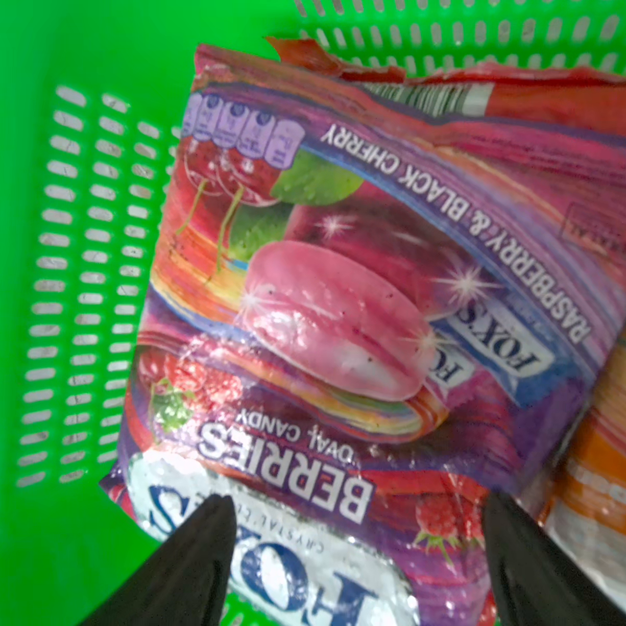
**Measured from the gripper's fingertips, which is farther: the purple candy bag at [353, 272] or the red candy bag at [570, 104]?**
red candy bag

**Going by the image alone, is the red candy bag at [570, 104] on the right or the left of the green basket at [1, 272]?**
right

**in the photo, does the green basket at [1, 272] have to go down or up to get to the red candy bag at [570, 104]?**
up

